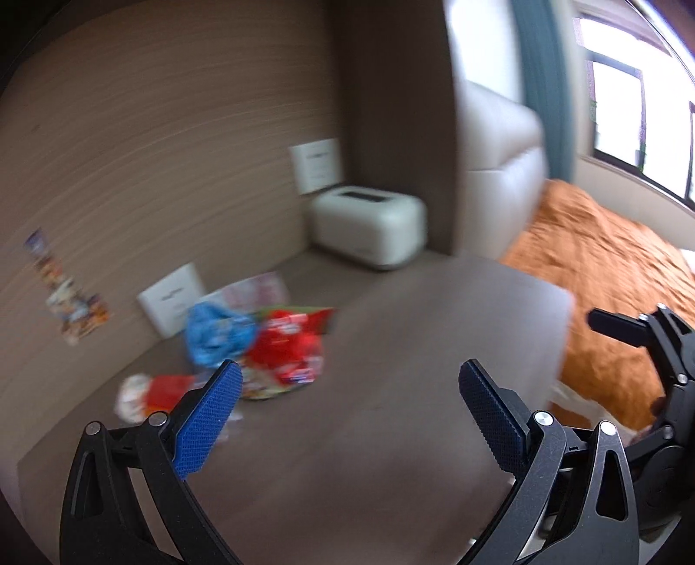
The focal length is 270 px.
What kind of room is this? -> Bedroom
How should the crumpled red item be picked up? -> Pinch it gently from both sides.
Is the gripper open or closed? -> The gripper is open, with nothing between its fingers.
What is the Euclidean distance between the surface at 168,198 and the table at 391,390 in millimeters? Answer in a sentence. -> Going straight from the surface at 168,198 to the table at 391,390 covers 348 mm.
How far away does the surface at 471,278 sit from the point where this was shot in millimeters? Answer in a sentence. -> The camera sees the surface at 471,278 at a depth of 367 mm.
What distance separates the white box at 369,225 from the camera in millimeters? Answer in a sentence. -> Looking through the camera, the white box at 369,225 is about 364 mm away.
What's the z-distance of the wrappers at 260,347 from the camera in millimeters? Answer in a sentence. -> The depth of the wrappers at 260,347 is 245 mm.
